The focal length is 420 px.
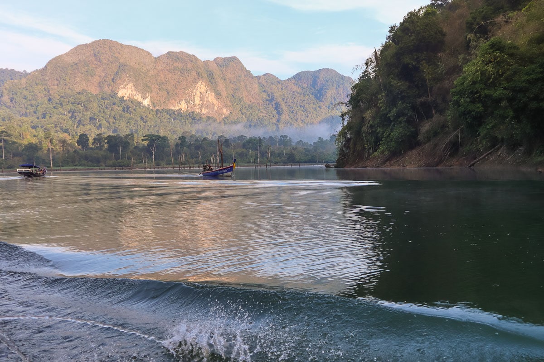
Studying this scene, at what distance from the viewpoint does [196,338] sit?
5.14 meters

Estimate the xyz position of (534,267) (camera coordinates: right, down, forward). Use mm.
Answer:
(4700, 1556, 7473)

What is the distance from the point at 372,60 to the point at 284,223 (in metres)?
67.2

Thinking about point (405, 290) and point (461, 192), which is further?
point (461, 192)

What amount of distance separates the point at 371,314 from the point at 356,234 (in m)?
6.08

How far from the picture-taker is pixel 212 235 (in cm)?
1203

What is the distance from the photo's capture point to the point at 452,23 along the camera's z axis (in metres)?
57.4

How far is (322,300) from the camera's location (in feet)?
19.7

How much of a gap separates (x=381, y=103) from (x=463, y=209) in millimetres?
52941

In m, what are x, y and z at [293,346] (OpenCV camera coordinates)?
(0.25, 1.94, 4.88)

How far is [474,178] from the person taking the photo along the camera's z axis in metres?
31.8

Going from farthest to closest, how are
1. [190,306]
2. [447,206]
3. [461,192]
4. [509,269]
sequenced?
[461,192], [447,206], [509,269], [190,306]

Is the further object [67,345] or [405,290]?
[405,290]

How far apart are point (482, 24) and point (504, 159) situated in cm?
1595

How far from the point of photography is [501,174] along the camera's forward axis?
34469 millimetres

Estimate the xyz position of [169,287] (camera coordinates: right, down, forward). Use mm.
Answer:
(-1678, 1745, 6816)

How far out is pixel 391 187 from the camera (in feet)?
91.0

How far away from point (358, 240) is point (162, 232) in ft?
19.5

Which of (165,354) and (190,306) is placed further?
(190,306)

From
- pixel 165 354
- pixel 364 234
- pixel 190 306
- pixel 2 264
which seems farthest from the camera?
pixel 364 234

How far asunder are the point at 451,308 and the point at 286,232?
685 centimetres

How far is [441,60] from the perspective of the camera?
5500cm

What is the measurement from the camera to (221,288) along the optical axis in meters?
6.61
